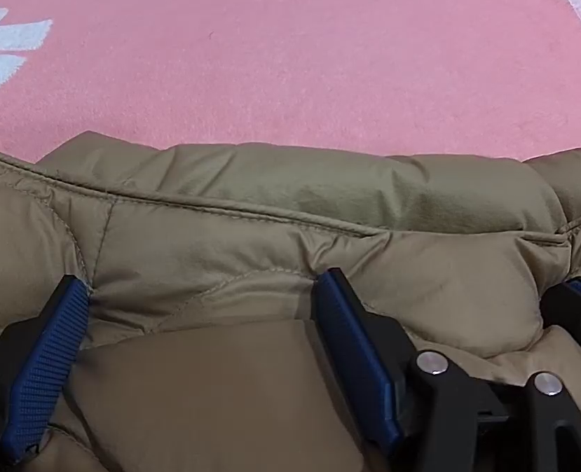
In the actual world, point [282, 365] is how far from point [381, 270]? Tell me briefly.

In the real scene, point [282, 365] and point [381, 270] are separated by 0.046 m, point to point.

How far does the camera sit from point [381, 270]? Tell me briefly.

Point [381, 270] is at a depth of 0.129 m.

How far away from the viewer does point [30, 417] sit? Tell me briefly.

Relative to the camera, point [30, 417] sits at a depth of 0.066 m.

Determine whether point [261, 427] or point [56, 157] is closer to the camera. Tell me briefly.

Measured from the camera, the closer of point [261, 427] and point [56, 157] is point [261, 427].

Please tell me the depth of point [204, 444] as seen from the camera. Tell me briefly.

The distance between the lens and point [204, 444] is 0.084 m.

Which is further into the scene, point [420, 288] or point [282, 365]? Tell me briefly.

As for point [420, 288] and point [282, 365], the farther away is point [420, 288].

